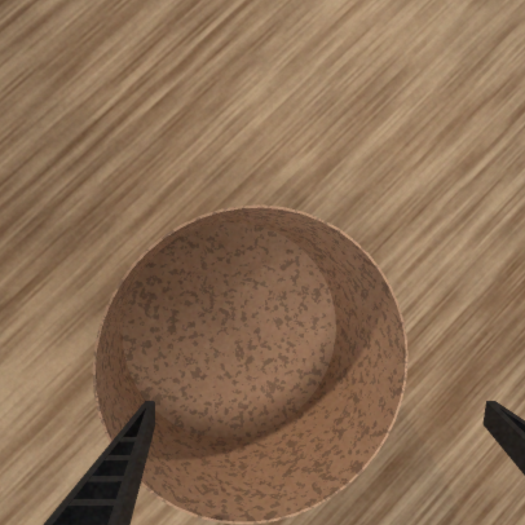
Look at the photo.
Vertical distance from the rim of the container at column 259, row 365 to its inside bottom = 6.7 cm
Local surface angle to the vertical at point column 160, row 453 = 3 deg
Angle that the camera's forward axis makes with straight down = 12 deg
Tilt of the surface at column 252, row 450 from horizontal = 86 deg
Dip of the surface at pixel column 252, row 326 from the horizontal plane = 0 deg
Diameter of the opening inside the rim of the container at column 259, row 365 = 12.0 cm
